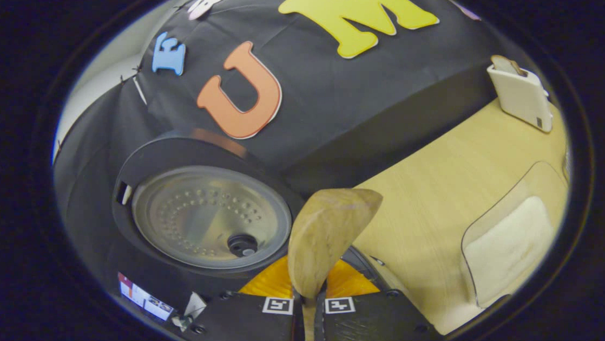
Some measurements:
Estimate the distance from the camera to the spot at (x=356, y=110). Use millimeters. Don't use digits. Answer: four hundred fifty millimetres
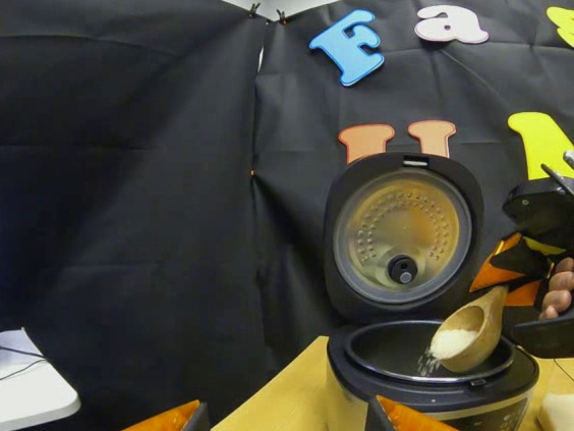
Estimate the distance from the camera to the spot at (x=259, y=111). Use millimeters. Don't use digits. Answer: one thousand thirty-three millimetres
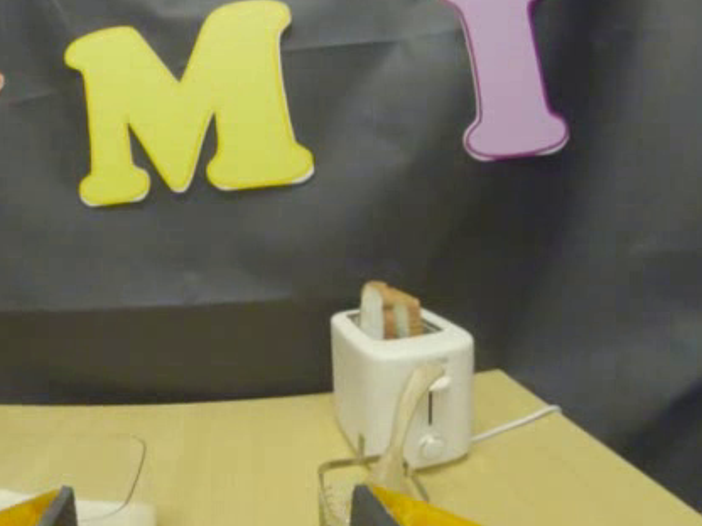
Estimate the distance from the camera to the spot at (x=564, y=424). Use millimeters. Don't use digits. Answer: six hundred forty-six millimetres
